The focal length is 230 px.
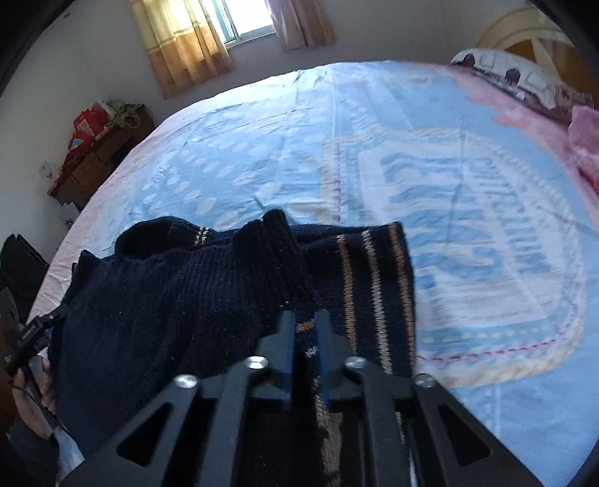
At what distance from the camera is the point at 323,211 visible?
0.661ft

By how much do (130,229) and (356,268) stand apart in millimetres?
253

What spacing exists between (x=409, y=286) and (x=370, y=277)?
2.5cm

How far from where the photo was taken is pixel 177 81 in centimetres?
129.1

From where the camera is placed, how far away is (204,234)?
0.192 m

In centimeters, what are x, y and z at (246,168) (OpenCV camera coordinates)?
(-7.4, -11.8, 28.3)

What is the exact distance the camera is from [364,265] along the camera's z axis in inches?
5.54

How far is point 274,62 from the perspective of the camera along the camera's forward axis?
1.251 meters

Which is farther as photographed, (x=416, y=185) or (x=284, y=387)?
(x=416, y=185)

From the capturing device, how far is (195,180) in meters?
0.311

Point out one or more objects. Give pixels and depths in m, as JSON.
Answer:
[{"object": "collar", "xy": [150, 240], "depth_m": 0.197}]

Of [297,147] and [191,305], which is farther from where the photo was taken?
[297,147]

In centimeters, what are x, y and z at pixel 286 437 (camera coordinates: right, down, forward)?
(-0.8, 9.1, 9.0)

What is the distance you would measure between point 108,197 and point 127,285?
498 millimetres

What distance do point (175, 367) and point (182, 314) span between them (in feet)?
0.124

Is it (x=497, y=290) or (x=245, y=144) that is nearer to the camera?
(x=497, y=290)

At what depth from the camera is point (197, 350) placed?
12.6 cm

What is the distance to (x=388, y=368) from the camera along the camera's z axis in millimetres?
104
